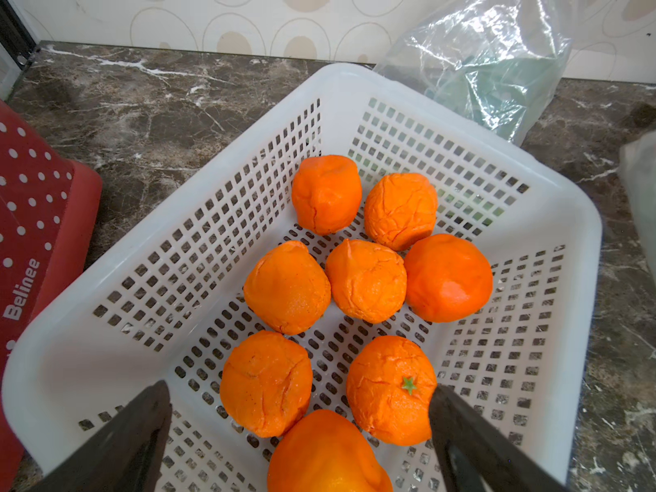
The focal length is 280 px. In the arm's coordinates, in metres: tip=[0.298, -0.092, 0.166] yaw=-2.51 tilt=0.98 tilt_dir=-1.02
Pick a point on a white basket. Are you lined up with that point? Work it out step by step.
White basket: pixel (153, 316)
Where the gripper would land if it went straight down: (280, 403)
Error right in the image ≈ -0.096 m
Error up in the image ≈ 0.054 m
Image right, in the arm's axes = (cos(yaw), sin(yaw)) = (cos(-2.51), sin(-2.51)) = (-0.807, -0.590)
Image up, in the arm's axes = (-sin(yaw), cos(yaw)) = (0.590, -0.807)
Move = error right × image right + error up × image up = -0.096 × (-0.807, -0.590) + 0.054 × (0.590, -0.807) = (0.109, 0.013) m
Goal = tip + move = (0.298, -0.092) + (0.109, 0.013) = (0.407, -0.079) m
Length of the move = √(0.109² + 0.013²) = 0.110 m
Lined up (within 0.02 m)? 0.110 ≥ 0.02, so no
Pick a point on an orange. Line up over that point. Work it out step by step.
Orange: pixel (390, 385)
Where the gripper would land if it went straight down: (280, 403)
Error right in the image ≈ 0.074 m
Error up in the image ≈ 0.010 m
Image right, in the arm's axes = (cos(yaw), sin(yaw)) = (cos(-2.51), sin(-2.51)) = (-0.807, -0.590)
Image up, in the arm's axes = (-sin(yaw), cos(yaw)) = (0.590, -0.807)
Move = error right × image right + error up × image up = 0.074 × (-0.807, -0.590) + 0.010 × (0.590, -0.807) = (-0.054, -0.052) m
Goal = tip + move = (0.298, -0.092) + (-0.054, -0.052) = (0.244, -0.144) m
Length of the move = √((-0.054)² + (-0.052)²) = 0.075 m
Lined up before moving (within 0.02 m)? 0.075 ≥ 0.02, so no
